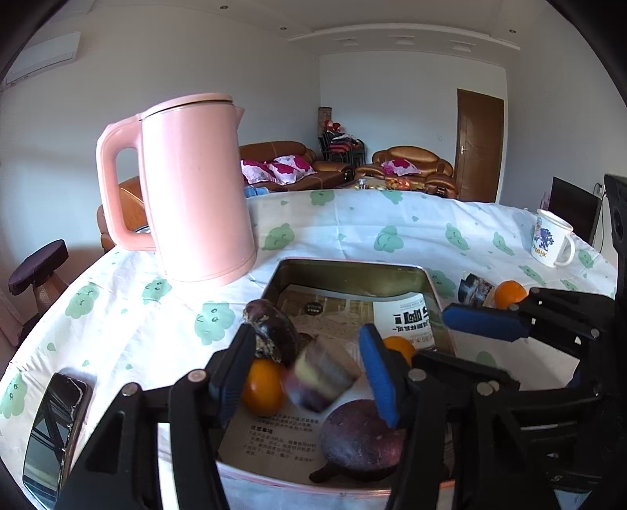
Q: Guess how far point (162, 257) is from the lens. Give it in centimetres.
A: roughly 26.2 cm
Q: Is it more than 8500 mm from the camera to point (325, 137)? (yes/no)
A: no
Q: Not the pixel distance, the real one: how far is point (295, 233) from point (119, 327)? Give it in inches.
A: roughly 11.4 in
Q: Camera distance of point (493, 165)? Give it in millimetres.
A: roughly 2902 mm
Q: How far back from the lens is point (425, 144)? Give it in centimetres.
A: roughly 335.5 cm
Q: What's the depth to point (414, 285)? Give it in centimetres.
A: roughly 23.0 cm
